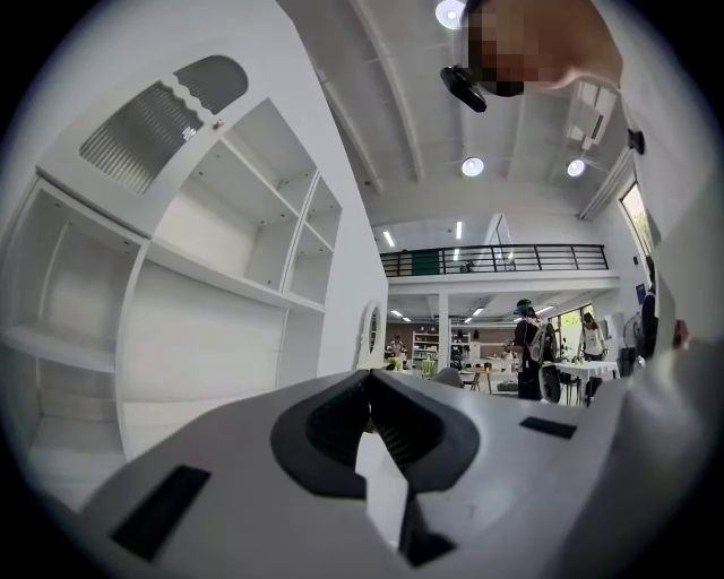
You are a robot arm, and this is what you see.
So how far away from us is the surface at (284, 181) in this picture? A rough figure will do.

0.8 metres

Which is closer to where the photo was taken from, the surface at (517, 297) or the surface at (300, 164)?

the surface at (300, 164)

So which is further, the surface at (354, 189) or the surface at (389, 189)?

the surface at (389, 189)

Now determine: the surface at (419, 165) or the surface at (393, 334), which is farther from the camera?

the surface at (393, 334)

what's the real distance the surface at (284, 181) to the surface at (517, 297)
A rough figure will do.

5.8 metres

